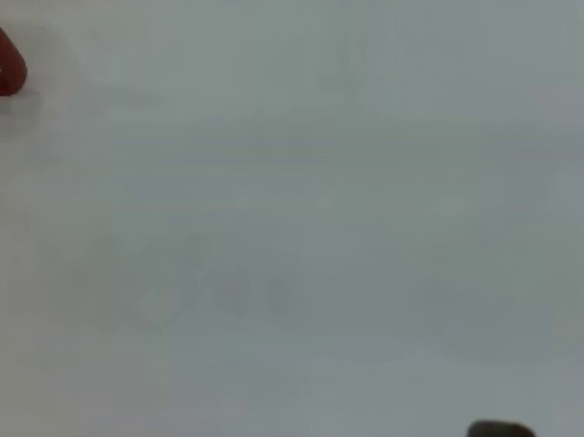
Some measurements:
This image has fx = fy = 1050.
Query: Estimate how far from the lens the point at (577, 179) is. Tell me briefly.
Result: In camera coordinates, the point at (577, 179) has a depth of 56.5 centimeters.
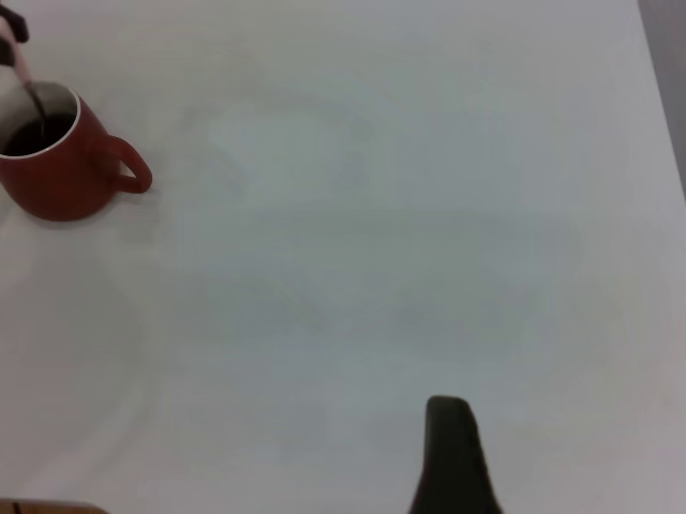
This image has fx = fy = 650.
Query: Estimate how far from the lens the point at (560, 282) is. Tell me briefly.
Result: In camera coordinates, the point at (560, 282) has a depth of 55.2 centimeters.
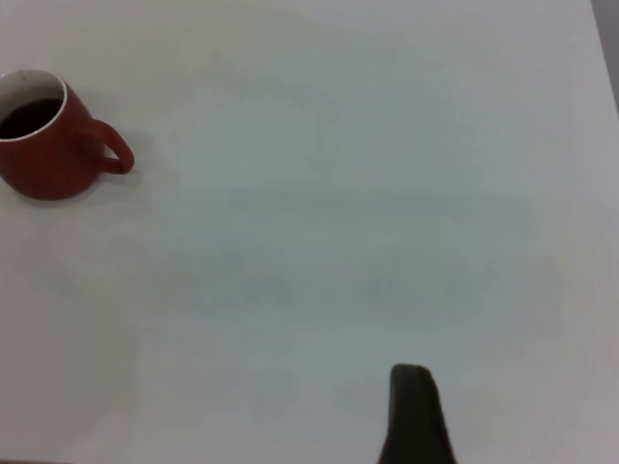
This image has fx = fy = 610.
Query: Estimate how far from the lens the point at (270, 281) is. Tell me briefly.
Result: In camera coordinates, the point at (270, 281) has a depth of 54.0 centimeters.
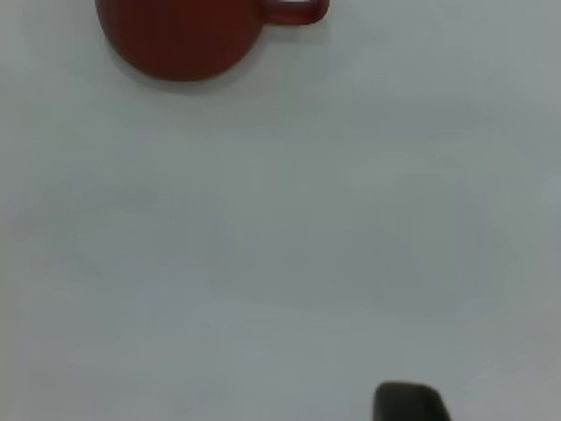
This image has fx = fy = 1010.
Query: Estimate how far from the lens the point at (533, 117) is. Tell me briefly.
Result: In camera coordinates, the point at (533, 117) has a depth of 58.4 centimeters.
